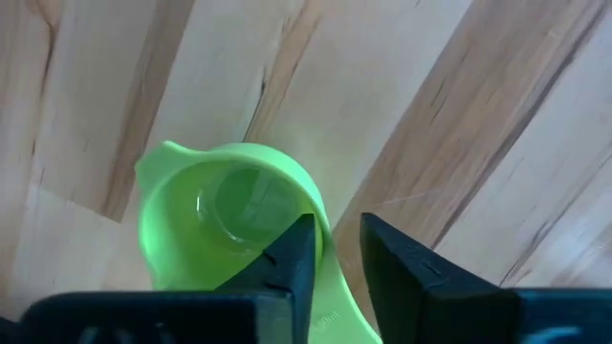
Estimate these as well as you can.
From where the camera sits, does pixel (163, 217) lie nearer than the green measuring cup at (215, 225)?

yes

